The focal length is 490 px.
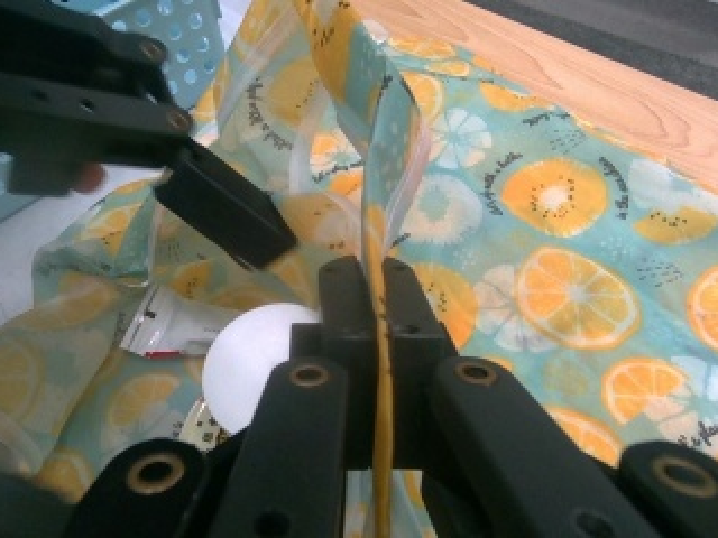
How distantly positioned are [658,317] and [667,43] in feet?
4.77

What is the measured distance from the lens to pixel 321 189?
0.27m

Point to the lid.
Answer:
(261, 359)

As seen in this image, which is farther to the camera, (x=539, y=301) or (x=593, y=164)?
(x=593, y=164)

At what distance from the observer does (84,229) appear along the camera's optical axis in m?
0.22

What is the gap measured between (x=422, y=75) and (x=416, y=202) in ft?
0.33

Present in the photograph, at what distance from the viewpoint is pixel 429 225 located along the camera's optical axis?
24.7cm

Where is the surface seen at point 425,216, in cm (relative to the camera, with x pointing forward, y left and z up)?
(25.0, -3.3, 2.7)

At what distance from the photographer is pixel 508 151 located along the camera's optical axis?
269mm

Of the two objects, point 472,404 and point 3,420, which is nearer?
point 472,404

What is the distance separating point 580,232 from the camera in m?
0.24

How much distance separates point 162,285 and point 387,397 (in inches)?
6.99

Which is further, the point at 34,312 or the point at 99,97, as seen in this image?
the point at 34,312

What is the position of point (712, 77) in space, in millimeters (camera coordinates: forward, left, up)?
(1259, -857, 468)

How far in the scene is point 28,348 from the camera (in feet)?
0.65

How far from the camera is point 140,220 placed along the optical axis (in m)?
0.21

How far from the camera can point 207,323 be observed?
21.5cm

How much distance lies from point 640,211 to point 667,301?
4.7 cm
